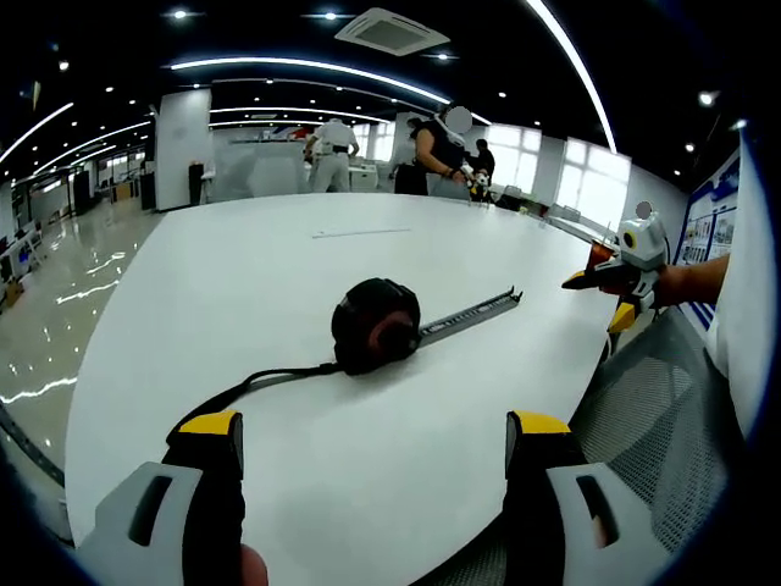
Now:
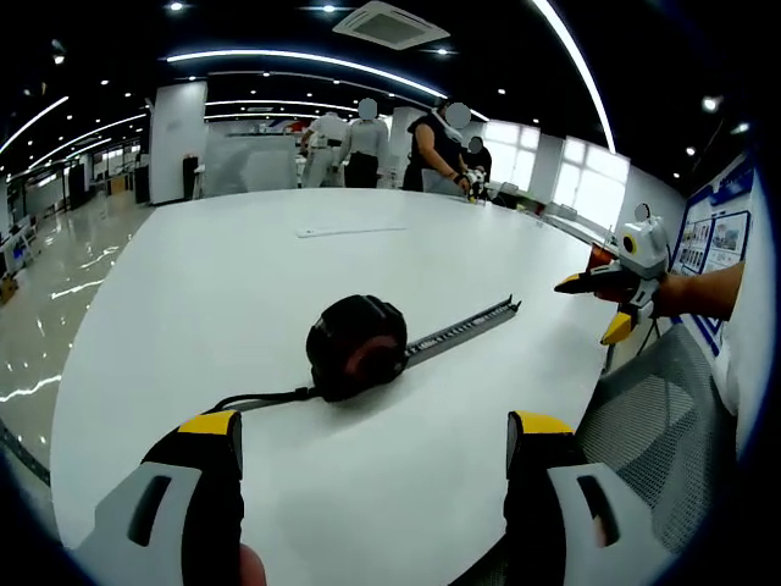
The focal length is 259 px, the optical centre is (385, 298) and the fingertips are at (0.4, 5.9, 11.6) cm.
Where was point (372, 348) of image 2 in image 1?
[390, 323]
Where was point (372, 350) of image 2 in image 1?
[391, 326]
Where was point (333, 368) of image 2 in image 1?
[357, 341]
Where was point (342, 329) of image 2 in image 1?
[364, 305]
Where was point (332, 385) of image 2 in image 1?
[353, 359]
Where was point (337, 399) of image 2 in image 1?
[357, 373]
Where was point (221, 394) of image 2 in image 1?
[249, 371]
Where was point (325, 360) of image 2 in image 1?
[349, 334]
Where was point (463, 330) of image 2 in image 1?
[469, 316]
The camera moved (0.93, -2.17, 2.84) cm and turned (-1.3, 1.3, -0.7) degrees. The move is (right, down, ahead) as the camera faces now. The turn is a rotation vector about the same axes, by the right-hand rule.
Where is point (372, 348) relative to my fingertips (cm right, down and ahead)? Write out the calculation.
In image 1: (390, 323)
Lens distortion: small
Corrected for the turn = (390, 323) rotated by (1.3, -1.3, 0.7) degrees = (384, 317)
Shift in y = 317 − 348 = -31 px
Pixels from centre = 317 − 298 = 19 px
Depth = (focal length × move down − pixels from centre × move ahead) ÷ shift = (259 × (-2.17) − 19 × 2.84) ÷ (-31) = (-562.03 − 53.96) ÷ (-31) = -615.99 ÷ (-31) = 19.9 cm
Right of the camera = (x − centre x) × depth ÷ focal length = (372 − 385) × 19.9 ÷ 259 = -1.0 cm
Down from the camera = (y − centre y) × depth ÷ focal length = (348 − 298) × 19.9 ÷ 259 = 3.8 cm
Offset = (right, down, depth) − fingertips = (-1.0, 3.8, 19.9) − (0.4, 5.9, 11.6) = (-1.4, -2.1, 8.3) cm
Between the fingers? no
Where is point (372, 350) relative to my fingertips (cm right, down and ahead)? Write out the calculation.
In image 1: (391, 326)
Lens distortion: small
Corrected for the turn = (391, 326) rotated by (1.3, -1.3, 0.7) degrees = (385, 320)
Shift in y = 320 − 350 = -30 px
Pixels from centre = 320 − 298 = 22 px
Depth = (focal length × move down − pixels from centre × move ahead) ÷ shift = (259 × (-2.17) − 22 × 2.84) ÷ (-30) = (-562.03 − 62.48) ÷ (-30) = -624.51 ÷ (-30) = 20.8 cm
Right of the camera = (x − centre x) × depth ÷ focal length = (372 − 385) × 20.8 ÷ 259 = -1.0 cm
Down from the camera = (y − centre y) × depth ÷ focal length = (350 − 298) × 20.8 ÷ 259 = 4.2 cm
Offset = (right, down, depth) − fingertips = (-1.0, 4.2, 20.8) − (0.4, 5.9, 11.6) = (-1.4, -1.7, 9.2) cm
Between the fingers? no
